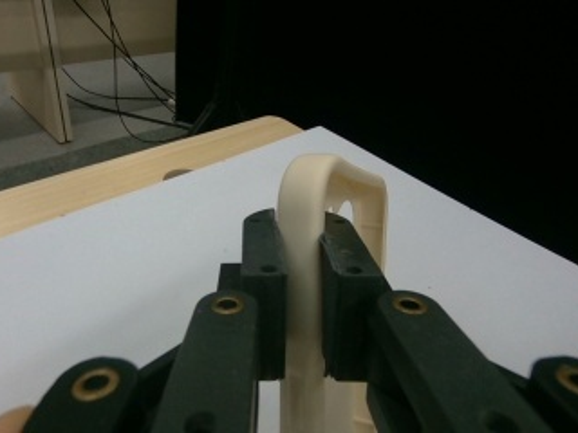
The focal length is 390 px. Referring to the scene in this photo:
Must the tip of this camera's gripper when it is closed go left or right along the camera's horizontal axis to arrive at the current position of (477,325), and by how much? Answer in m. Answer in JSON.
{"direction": "right", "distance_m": 0.167}

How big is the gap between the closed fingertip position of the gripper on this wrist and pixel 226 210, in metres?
0.308

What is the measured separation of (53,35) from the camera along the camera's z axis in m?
1.282

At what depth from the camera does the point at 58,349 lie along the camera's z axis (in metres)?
0.261

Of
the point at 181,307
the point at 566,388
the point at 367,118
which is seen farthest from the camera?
the point at 367,118

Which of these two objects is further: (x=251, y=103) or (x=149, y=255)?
(x=251, y=103)

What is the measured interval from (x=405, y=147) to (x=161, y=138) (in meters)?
1.082

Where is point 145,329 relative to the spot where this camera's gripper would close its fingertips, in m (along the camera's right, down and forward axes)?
(-0.110, 0.078, 0.175)

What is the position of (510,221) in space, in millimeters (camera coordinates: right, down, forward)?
(511, 11, 944)

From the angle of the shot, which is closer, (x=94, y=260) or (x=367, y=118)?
(x=94, y=260)

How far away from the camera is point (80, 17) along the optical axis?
4.320ft

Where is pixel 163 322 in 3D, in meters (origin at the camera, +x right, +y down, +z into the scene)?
(-0.098, 0.082, 0.297)

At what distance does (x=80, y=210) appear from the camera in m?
0.369

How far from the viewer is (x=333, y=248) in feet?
0.296

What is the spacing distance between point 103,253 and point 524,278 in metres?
0.419

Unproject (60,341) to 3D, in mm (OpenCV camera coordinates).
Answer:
(-162, 89, 266)

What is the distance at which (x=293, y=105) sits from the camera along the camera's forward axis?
1287 millimetres

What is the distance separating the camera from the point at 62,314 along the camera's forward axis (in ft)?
0.927

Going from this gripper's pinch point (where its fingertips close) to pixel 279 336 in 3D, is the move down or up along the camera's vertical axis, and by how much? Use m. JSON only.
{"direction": "down", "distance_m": 0.017}

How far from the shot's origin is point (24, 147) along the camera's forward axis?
1477 millimetres

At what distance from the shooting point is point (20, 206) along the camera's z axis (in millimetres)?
381

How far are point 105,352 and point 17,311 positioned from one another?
3.05 inches

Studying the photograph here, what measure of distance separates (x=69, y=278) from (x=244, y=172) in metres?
0.233

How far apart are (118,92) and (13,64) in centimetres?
67.2

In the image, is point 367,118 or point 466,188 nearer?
point 466,188

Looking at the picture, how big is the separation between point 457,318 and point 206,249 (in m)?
0.237

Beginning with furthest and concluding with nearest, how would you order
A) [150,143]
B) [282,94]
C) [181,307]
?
[150,143] > [282,94] > [181,307]
